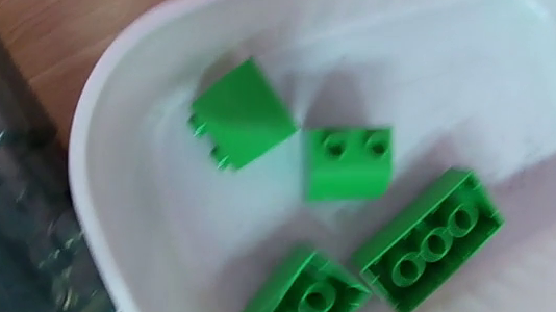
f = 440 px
To bring the green lego at pixel (446, 225) into the middle of the view after focusing on the green brick at pixel (310, 295), should I tell the operator to pan right or left? Answer in JSON.
=> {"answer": "right"}
If this image were mirrored top-to-bottom, would the green brick at pixel (310, 295) then be to the right or left of the green lego at pixel (446, 225)? Answer in JSON.
=> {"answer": "left"}
Suppose the robot wants the white tray at pixel (498, 43) to leave its view as fast as possible. Should it rotate the camera left or right? Answer in JSON.
=> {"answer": "left"}
